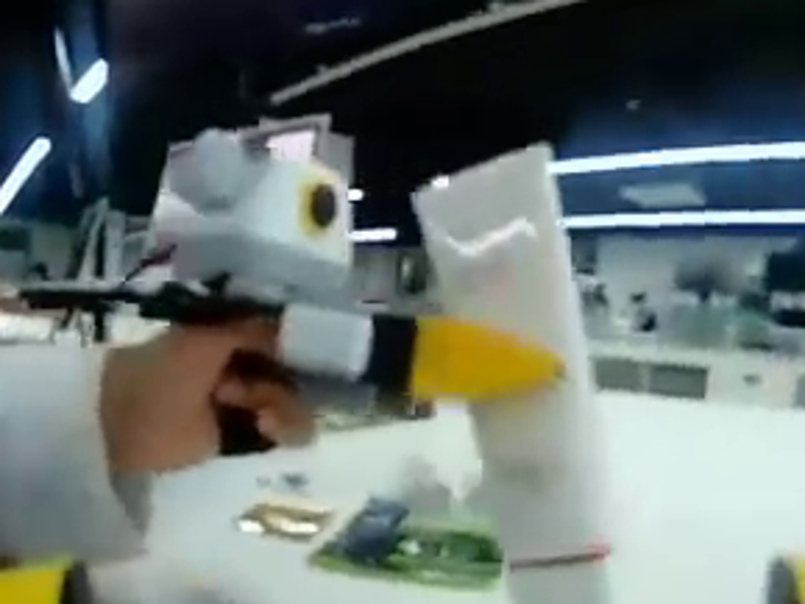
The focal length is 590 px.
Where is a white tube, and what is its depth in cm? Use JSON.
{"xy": [502, 271], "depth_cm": 20.7}
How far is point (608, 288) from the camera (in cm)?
525.5
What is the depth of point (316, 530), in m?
0.390
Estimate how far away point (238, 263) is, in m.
0.237
